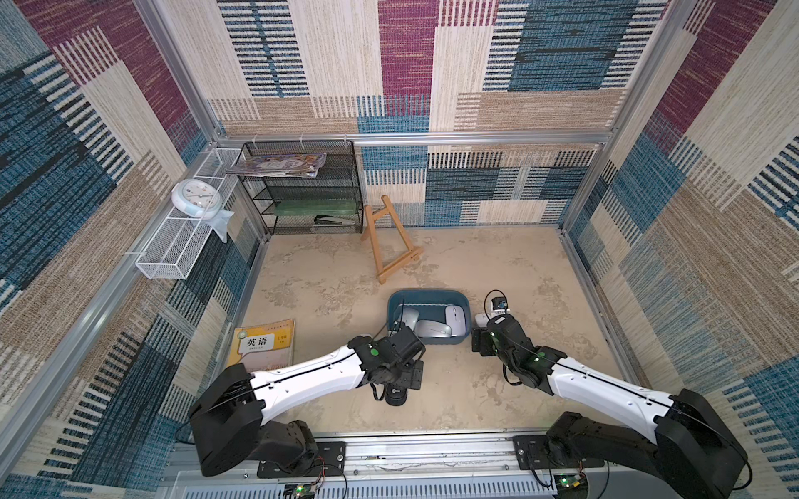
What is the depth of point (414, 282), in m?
1.073
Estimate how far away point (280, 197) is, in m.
1.126
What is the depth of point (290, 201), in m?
1.125
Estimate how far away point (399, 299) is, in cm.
98.4
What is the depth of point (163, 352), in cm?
75.0
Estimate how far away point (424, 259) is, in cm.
113.1
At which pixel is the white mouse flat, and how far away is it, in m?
(455, 314), 0.961 m
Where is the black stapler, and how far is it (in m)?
(320, 219), 1.107 m
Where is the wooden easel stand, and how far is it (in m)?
(414, 253), 1.088 m
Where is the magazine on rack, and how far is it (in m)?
(301, 165), 0.888 m
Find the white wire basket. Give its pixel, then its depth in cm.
(172, 253), 71.1 cm
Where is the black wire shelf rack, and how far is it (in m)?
(325, 201), 1.121 m
